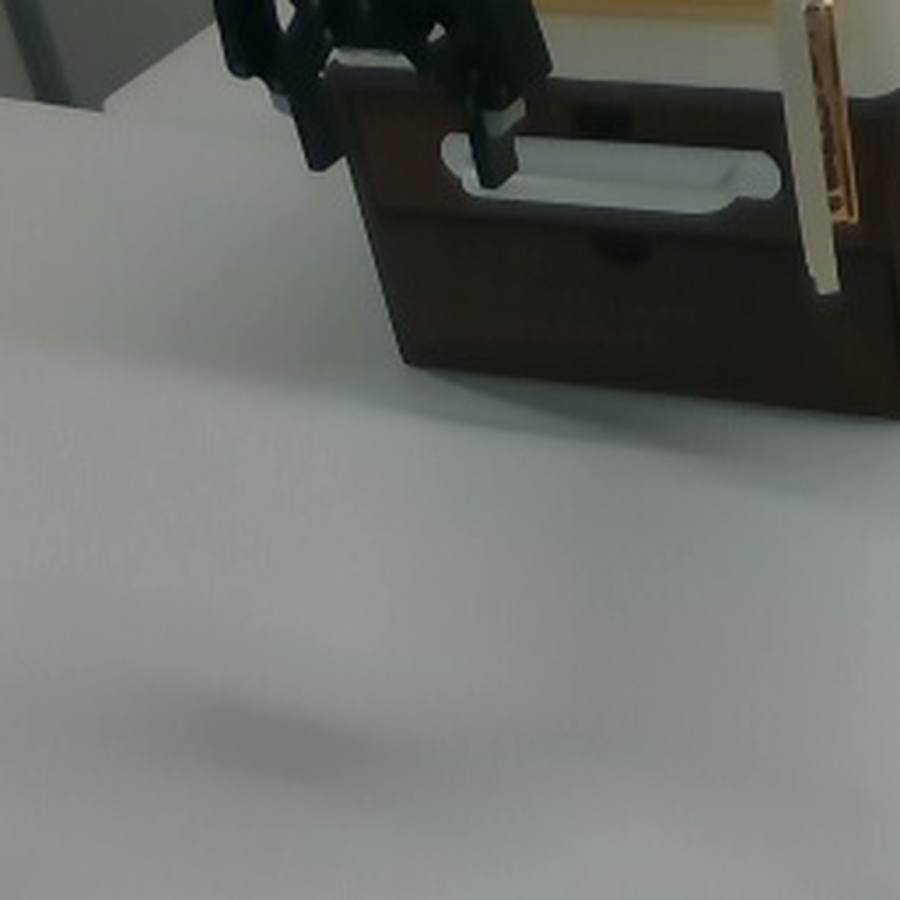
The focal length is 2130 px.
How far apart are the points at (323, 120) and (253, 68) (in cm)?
3.8
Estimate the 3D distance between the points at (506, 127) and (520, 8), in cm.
5.4
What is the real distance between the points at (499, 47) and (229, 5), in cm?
13.5
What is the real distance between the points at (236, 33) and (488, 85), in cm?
12.4
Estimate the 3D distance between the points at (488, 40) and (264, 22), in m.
0.135
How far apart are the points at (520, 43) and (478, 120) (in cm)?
3.7
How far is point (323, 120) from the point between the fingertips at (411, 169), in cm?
4.7
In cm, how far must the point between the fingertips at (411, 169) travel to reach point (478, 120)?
6.0
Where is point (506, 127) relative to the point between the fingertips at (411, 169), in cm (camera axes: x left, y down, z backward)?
-4.6, -1.5, 3.9
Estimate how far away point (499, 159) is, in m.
0.893
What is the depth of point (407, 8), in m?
0.865
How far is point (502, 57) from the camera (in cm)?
85.5
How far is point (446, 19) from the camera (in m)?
0.890
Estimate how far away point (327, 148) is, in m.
0.943
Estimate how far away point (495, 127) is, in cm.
88.4
